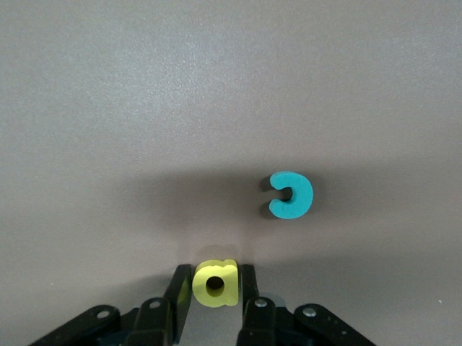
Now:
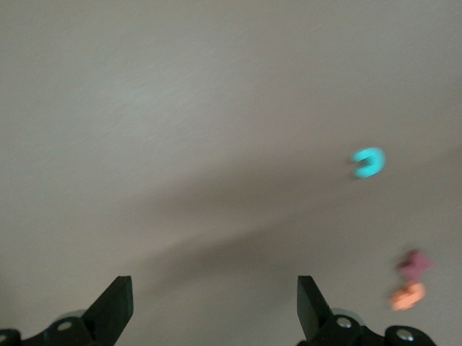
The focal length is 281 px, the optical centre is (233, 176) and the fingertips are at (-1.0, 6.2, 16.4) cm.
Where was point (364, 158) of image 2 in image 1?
[285, 187]
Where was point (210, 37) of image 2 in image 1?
out of view
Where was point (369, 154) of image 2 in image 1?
[290, 183]
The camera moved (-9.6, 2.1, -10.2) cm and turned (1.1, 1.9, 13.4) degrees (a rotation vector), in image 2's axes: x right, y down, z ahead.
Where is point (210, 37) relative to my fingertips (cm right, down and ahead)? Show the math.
In image 1: out of view, so can't triangulate
Estimated depth ≈ 22.6 cm
Right of the camera = (x − centre x) × depth ÷ focal length = (210 − 233) × 22.6 ÷ 281 = -1.8 cm
Down from the camera = (y − centre y) × depth ÷ focal length = (37 − 176) × 22.6 ÷ 281 = -11.2 cm
From the fingertips = (right, down, depth) − fingertips = (-1.8, -11.2, 22.6) − (-1.0, 6.2, 16.4) = (-0.8, -17.4, 6.2) cm
Is that point where the fingertips would close? no
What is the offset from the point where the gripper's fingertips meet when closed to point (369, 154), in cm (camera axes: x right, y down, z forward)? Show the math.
In image 1: (290, 183)
Lens distortion: small
Without the rotation = (290, 183) rotated by (-1.1, -1.9, -13.4) degrees = (281, 176)
Disparity in x = 281 − 369 = -88 px
Pixels from centre = 281 − 233 = 48 px
Depth = (focal length × move right − pixels from centre × move ahead) ÷ disparity = (281 × (-9.6) − 48 × (-10.2)) ÷ (-88) = (-2697.6 − (-489.6)) ÷ (-88) = -2208 ÷ (-88) = 25.1 cm
Right of the camera ≈ 12.3 cm
Down from the camera ≈ -1.9 cm
From the fingertips = (right, down, depth) − fingertips = (12.3, -1.9, 25.1) − (-1.0, 6.2, 16.4) = (13.3, -8.1, 8.7) cm
Is that point where the fingertips would close? no
